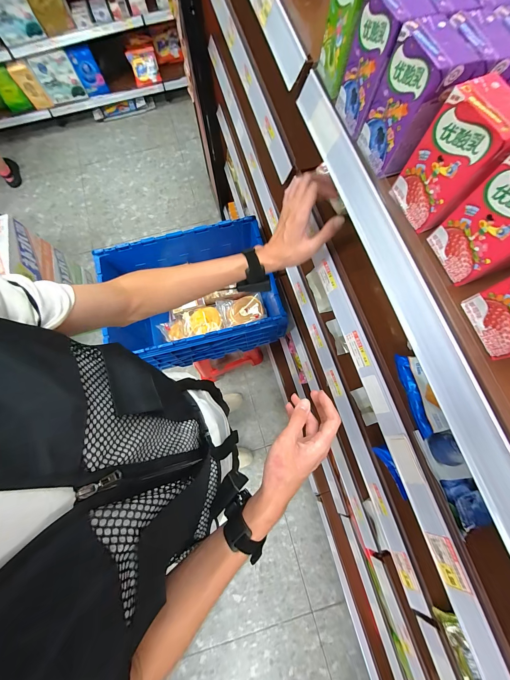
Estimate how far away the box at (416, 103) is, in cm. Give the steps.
Endpoints: (457, 31), (360, 147)
Real size ~ 15.8 cm
Size in the image = sqrt((457 - 360)**2 + (147 - 31)**2) = 151 px
Focal length ~ 260 px
Distance = focal length * real size / size in the image = 260 * 15.8 / 151 = 27.2 cm
